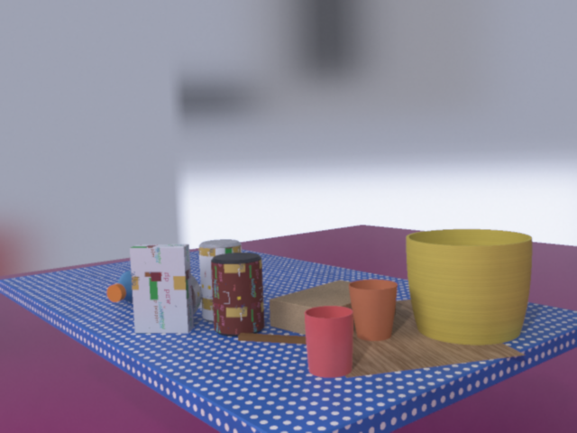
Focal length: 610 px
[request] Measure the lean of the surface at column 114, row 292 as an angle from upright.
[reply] 0 degrees
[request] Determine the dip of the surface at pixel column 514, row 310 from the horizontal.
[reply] 82 degrees
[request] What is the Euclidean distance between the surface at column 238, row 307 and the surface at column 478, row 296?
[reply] 32.3 centimetres
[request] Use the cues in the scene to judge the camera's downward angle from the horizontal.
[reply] 6 degrees
